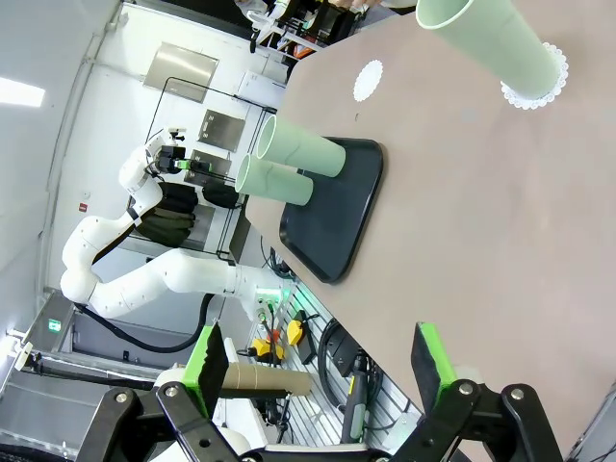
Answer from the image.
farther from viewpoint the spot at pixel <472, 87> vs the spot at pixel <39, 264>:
the spot at pixel <39, 264>
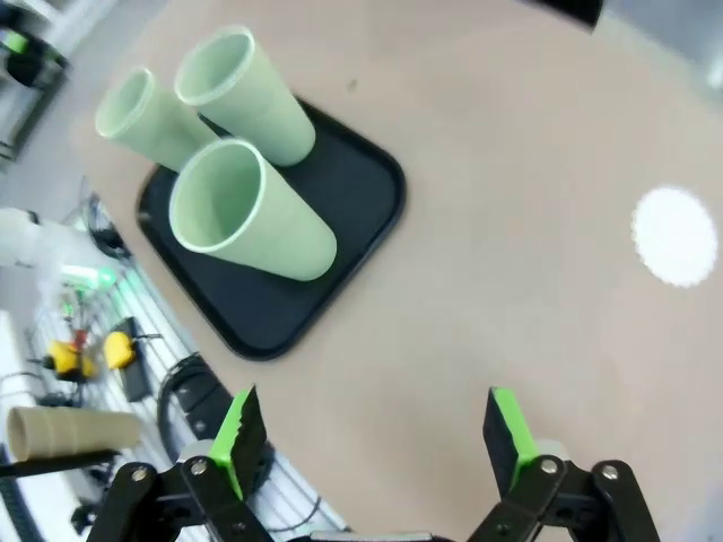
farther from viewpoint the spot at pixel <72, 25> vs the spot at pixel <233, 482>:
the spot at pixel <72, 25>
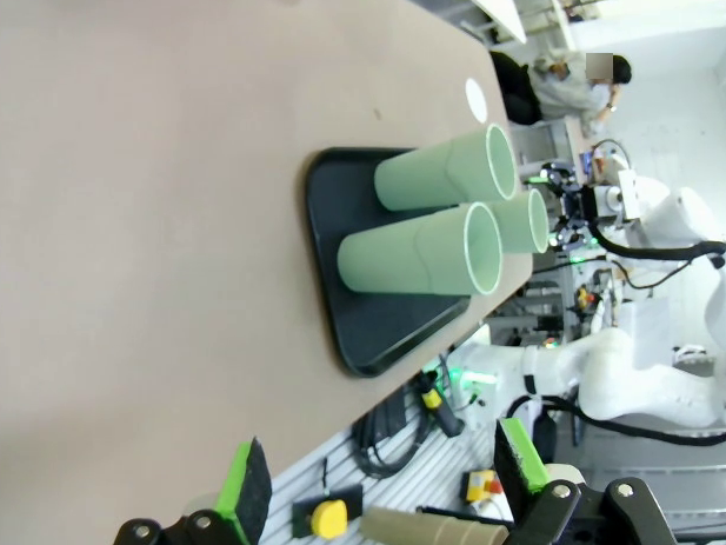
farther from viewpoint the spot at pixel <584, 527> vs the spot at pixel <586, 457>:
the spot at pixel <586, 457>
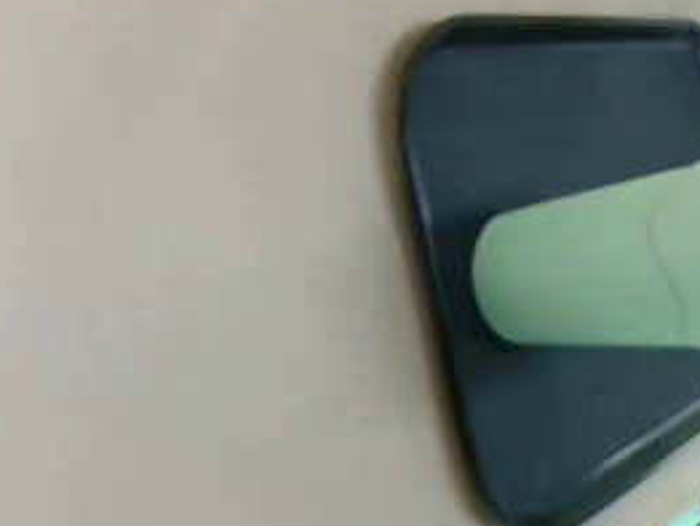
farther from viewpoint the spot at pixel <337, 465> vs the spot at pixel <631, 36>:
the spot at pixel <631, 36>
